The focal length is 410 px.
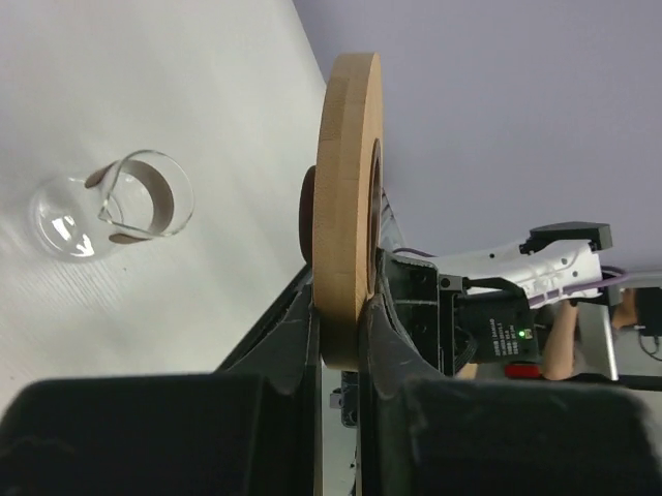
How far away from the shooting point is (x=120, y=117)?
1.466 ft

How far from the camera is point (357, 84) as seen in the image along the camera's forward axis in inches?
4.84

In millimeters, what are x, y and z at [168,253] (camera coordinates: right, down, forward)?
(-200, 6, 478)

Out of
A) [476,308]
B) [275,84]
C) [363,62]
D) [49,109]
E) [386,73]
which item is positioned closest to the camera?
[363,62]

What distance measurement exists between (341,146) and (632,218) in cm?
88.8

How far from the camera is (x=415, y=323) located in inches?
9.80

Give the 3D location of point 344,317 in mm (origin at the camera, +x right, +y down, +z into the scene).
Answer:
(3, 20, 120)

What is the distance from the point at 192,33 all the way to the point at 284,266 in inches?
13.98

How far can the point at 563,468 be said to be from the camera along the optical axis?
29 mm

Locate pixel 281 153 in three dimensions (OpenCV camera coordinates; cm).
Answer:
(-9.1, -15.9, 67.3)

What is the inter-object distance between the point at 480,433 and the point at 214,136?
0.581 m

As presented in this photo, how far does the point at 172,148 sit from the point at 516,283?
1.417 feet

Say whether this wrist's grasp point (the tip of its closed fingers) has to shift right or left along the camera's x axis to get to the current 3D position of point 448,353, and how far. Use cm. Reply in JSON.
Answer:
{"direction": "right", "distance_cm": 7.1}

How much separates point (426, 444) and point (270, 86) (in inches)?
27.58

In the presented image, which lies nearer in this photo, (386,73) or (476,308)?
(476,308)

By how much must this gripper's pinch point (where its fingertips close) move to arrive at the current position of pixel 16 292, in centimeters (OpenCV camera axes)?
(-28.2, 2.0, 20.2)

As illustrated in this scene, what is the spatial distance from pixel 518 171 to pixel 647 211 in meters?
0.248

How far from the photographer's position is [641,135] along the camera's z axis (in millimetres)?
700

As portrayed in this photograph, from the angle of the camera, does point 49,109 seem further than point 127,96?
No

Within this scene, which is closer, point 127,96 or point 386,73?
point 127,96

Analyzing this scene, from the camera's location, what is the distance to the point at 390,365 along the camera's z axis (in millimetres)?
80

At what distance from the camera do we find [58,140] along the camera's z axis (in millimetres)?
392

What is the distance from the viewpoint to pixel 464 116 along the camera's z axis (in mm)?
795

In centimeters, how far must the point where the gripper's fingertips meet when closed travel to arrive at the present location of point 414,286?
11.2

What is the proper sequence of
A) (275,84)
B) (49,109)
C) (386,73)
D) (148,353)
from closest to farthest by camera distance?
(49,109)
(148,353)
(275,84)
(386,73)

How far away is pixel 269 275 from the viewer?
61.7 centimetres

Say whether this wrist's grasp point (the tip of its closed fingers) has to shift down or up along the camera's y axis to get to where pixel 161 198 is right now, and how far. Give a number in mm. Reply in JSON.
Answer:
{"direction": "up", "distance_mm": 61}
